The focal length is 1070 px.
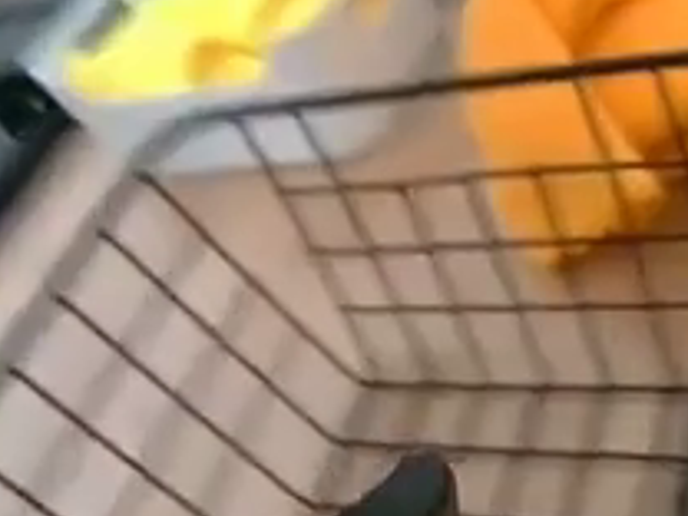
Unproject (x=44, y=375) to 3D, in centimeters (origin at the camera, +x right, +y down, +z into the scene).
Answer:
(-14.4, 5.9, 55.6)

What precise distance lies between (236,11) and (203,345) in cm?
20.3

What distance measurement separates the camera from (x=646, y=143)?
1.289 feet

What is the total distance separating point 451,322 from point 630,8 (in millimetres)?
145

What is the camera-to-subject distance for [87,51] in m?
0.65

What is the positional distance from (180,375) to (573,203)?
0.20m

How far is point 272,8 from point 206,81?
0.179 ft

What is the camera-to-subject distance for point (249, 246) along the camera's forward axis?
0.56 metres

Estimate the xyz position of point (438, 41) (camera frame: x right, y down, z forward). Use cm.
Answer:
(5.5, -12.2, 61.4)

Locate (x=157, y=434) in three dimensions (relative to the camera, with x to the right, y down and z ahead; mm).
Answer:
(-79, 78, 485)

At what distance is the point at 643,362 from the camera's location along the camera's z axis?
1.261 ft

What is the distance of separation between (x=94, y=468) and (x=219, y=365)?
6.9 centimetres

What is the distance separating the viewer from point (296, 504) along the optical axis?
41.6cm

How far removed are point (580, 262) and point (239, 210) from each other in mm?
213

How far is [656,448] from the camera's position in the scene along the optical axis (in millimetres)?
355

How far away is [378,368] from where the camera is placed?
446 mm

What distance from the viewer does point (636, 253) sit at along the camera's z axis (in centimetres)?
41.5

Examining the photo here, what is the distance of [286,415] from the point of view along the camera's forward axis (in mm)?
453
